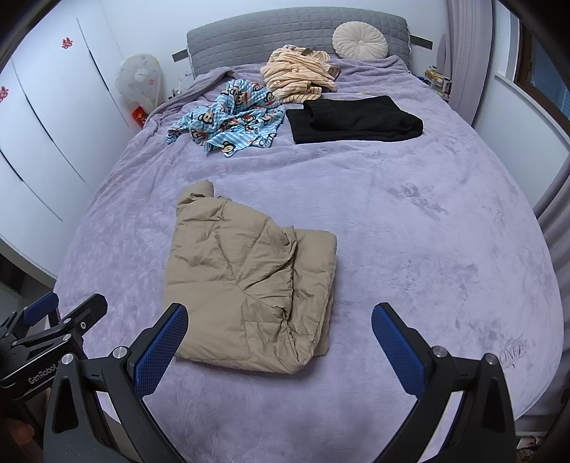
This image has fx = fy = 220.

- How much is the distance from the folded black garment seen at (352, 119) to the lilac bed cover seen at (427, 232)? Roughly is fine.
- approximately 0.46 m
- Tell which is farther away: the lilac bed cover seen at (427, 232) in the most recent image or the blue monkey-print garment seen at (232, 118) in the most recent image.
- the blue monkey-print garment
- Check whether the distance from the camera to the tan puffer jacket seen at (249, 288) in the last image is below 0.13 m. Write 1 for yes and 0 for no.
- 0
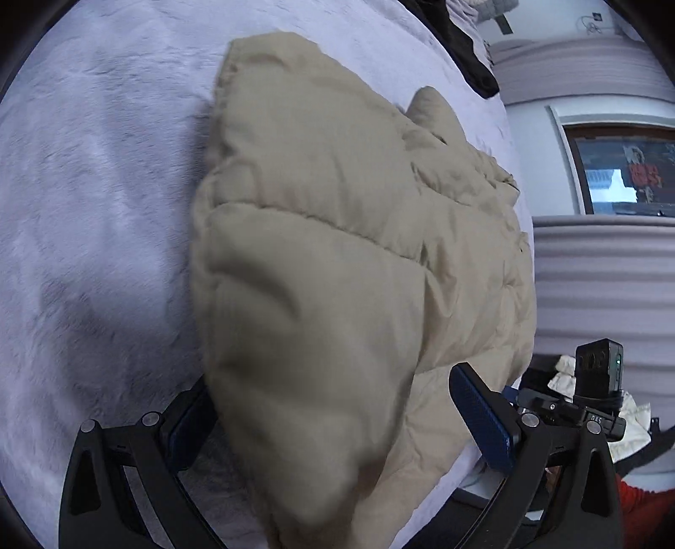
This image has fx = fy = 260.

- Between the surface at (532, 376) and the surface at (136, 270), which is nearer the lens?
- the surface at (136, 270)
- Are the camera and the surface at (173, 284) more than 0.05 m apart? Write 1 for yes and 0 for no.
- 1
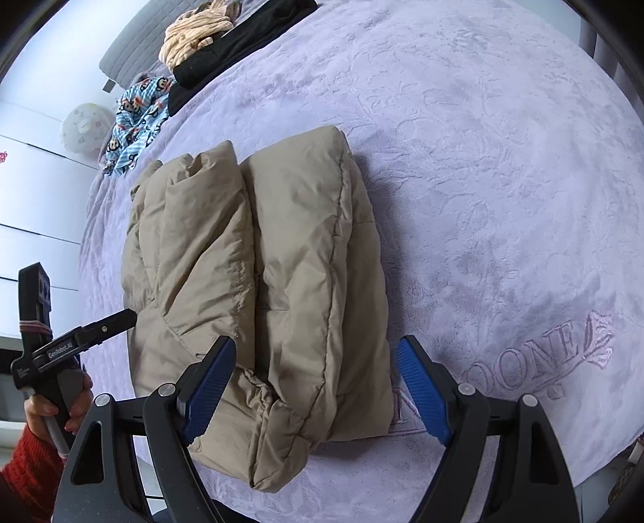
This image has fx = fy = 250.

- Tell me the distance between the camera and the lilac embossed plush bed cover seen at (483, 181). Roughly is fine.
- approximately 0.16 m
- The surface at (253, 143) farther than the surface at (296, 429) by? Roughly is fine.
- approximately 0.17 m
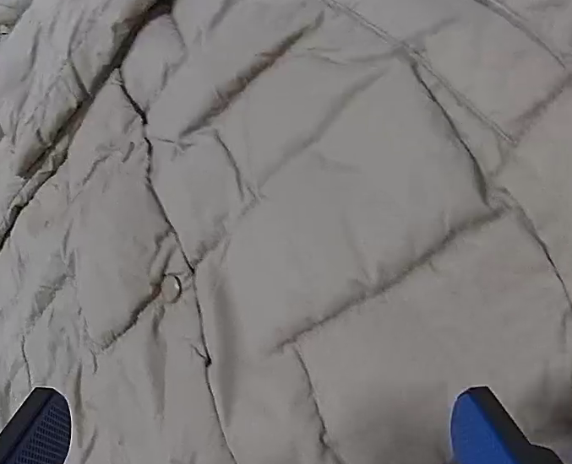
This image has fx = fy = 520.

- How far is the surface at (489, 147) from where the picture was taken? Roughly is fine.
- approximately 0.17 m
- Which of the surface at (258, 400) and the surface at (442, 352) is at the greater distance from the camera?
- the surface at (258, 400)
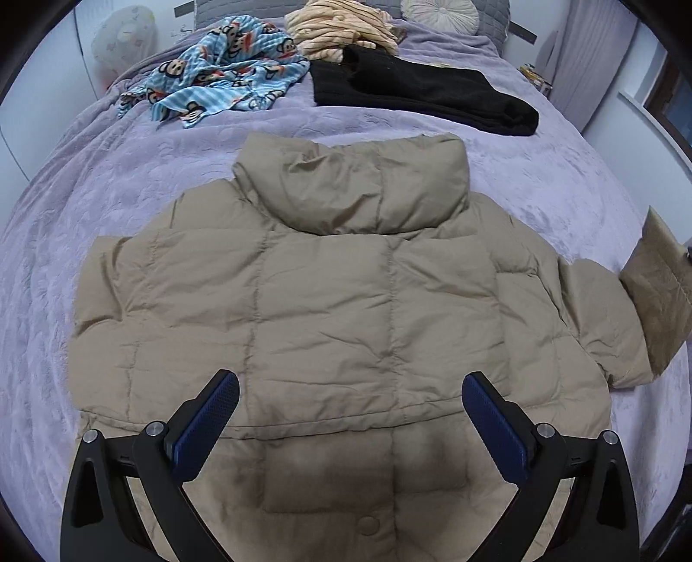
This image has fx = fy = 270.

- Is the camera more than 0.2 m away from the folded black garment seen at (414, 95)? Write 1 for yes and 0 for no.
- 1
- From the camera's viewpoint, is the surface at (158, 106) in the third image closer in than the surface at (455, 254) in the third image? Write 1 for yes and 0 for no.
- 0
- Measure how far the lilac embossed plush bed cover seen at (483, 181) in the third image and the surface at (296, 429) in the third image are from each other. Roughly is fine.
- approximately 0.22 m
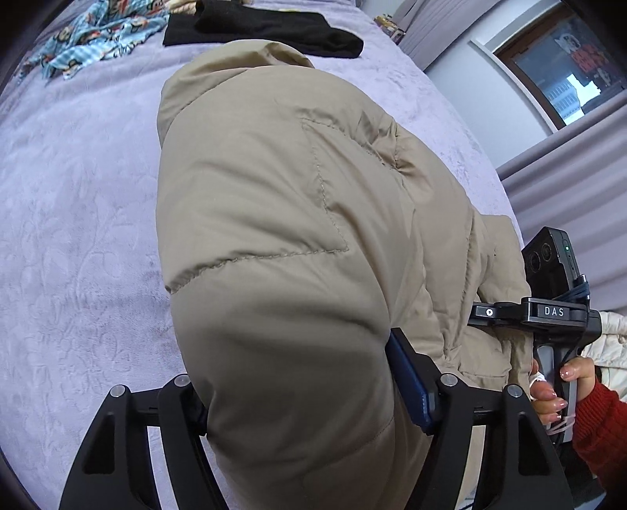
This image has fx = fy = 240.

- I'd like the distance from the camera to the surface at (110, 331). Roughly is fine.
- approximately 0.16 m
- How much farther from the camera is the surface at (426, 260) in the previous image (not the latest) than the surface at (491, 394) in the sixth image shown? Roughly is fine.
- 0.15 m
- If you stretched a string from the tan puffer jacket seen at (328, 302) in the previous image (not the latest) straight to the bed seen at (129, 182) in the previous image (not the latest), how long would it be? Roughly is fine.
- approximately 0.35 m
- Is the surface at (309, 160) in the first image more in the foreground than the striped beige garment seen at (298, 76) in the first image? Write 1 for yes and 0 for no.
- 1
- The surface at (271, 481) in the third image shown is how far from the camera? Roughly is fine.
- approximately 0.10 m
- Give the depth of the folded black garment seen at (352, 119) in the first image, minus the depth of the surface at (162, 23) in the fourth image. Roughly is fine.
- 0.34 m
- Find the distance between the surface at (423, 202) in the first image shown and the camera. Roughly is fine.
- approximately 0.46 m
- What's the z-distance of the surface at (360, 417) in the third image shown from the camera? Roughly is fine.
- approximately 0.14 m
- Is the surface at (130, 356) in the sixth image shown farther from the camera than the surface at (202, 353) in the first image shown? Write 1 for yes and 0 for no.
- 0
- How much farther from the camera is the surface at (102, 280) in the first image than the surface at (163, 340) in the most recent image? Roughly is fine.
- 0.28 m
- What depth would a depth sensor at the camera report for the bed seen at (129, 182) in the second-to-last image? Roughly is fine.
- approximately 0.26 m
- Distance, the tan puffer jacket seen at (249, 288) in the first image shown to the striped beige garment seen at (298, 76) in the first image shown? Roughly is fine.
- approximately 0.93 m
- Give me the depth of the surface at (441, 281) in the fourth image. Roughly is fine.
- approximately 0.17 m
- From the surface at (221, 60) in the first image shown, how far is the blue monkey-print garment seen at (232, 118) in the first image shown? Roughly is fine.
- approximately 0.97 m
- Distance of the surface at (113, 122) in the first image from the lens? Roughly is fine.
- approximately 1.26 m
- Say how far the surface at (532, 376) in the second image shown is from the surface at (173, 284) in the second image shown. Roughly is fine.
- approximately 1.57 m
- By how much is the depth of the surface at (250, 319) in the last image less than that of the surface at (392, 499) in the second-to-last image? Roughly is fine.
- 0.07 m
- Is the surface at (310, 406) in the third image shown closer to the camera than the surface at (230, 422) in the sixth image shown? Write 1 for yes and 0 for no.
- 0
